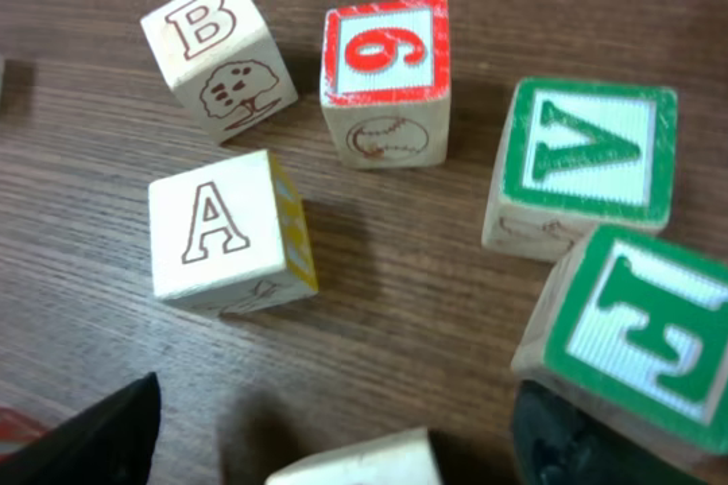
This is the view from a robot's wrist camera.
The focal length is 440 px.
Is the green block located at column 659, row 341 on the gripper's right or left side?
right
